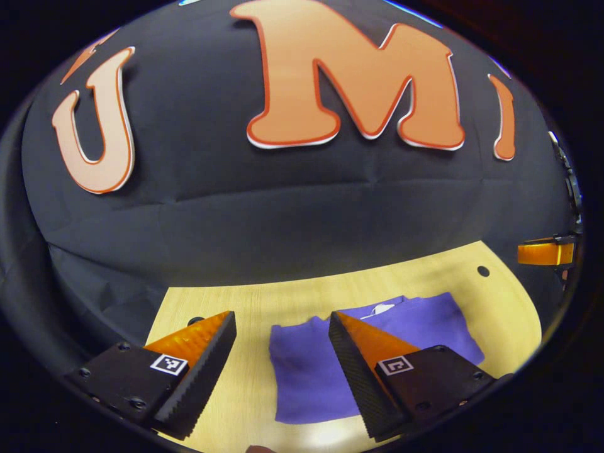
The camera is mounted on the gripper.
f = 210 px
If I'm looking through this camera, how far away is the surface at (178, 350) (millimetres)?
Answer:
It's about 68 mm away.
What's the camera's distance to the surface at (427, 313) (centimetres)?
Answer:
Around 29.4 cm.
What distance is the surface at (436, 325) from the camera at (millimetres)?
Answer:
272 mm from the camera.
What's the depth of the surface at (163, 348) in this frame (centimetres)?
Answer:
Close to 6.6 cm.
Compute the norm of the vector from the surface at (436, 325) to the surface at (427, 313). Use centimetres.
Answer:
3.7 cm or so.
